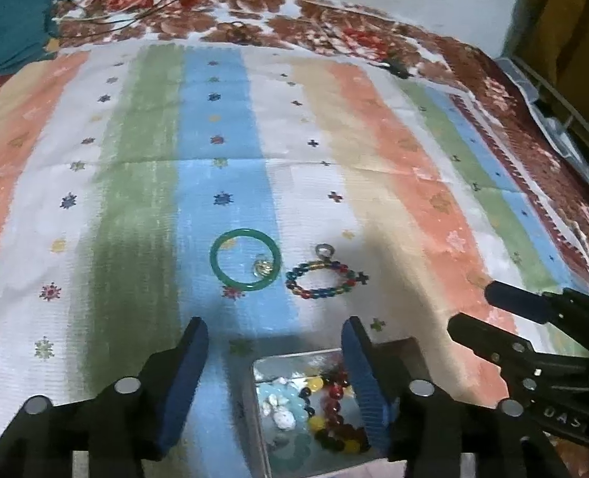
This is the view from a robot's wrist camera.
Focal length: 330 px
camera range to the point at (283, 402)	249 mm.
distance the point at (230, 267) to the point at (55, 102)	432 mm.
distance from camera to the point at (372, 280)	358 mm.
the point at (230, 267) vs the point at (67, 362) farther	The point at (230, 267).
the point at (67, 362) to the point at (393, 17) dist	1259 mm.
Distance (the point at (283, 402), the point at (321, 317))	97 mm.
